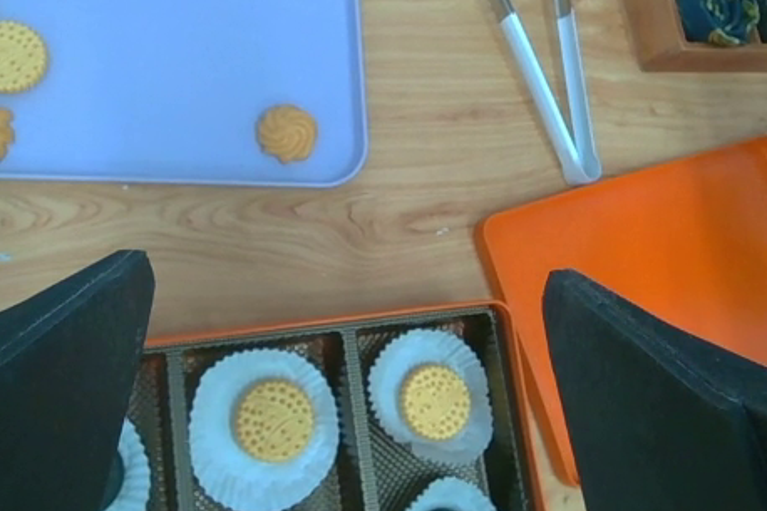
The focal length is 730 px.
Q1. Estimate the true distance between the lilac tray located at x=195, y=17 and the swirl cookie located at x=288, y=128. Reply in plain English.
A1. The straight-line distance between the lilac tray located at x=195, y=17 and the swirl cookie located at x=288, y=128 is 10.3 cm.

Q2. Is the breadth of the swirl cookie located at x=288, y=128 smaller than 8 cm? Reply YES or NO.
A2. YES

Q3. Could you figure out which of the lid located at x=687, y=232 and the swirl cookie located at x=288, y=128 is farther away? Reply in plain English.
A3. Of the lid located at x=687, y=232 and the swirl cookie located at x=288, y=128, the more remote from the camera is the lid.

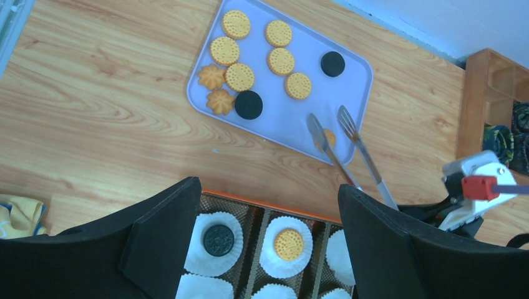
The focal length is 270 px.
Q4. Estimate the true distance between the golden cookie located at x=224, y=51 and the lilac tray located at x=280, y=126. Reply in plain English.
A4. The straight-line distance between the golden cookie located at x=224, y=51 and the lilac tray located at x=280, y=126 is 15.0 cm.

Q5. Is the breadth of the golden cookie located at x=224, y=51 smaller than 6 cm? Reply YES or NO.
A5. YES

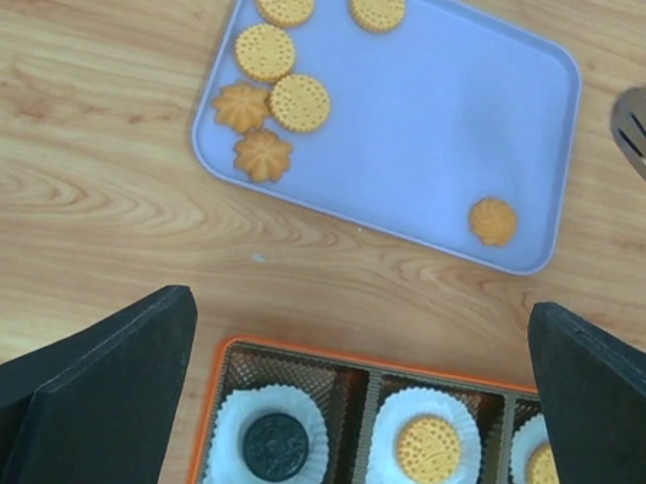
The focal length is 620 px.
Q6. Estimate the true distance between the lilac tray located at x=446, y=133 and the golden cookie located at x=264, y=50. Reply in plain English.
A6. The straight-line distance between the lilac tray located at x=446, y=133 and the golden cookie located at x=264, y=50 is 16.4 cm.

